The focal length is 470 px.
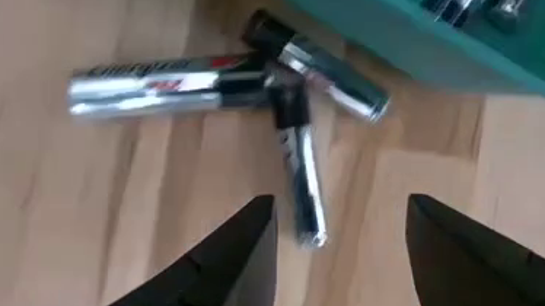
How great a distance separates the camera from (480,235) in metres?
0.08

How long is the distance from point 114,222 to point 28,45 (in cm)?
5.3

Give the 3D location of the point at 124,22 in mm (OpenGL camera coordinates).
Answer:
(-41, 36, -132)

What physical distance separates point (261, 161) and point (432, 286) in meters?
0.06

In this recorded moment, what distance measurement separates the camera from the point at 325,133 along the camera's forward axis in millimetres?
133

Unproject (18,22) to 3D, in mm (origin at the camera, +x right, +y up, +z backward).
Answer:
(-69, 36, -131)

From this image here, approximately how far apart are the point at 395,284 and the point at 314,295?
2.3 cm

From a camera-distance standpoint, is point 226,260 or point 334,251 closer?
point 226,260

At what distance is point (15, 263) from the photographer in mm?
131

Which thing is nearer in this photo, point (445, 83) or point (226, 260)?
point (226, 260)

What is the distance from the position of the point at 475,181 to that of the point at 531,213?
0.02 meters

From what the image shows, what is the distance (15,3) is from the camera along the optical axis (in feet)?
0.43

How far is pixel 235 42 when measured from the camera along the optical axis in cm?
13.3

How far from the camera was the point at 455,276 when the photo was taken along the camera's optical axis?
7.8 cm

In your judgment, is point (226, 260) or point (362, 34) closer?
point (226, 260)

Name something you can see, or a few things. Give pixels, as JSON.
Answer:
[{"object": "teal bin", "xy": [411, 3]}]

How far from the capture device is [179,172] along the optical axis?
132 millimetres

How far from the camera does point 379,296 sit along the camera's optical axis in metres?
0.13
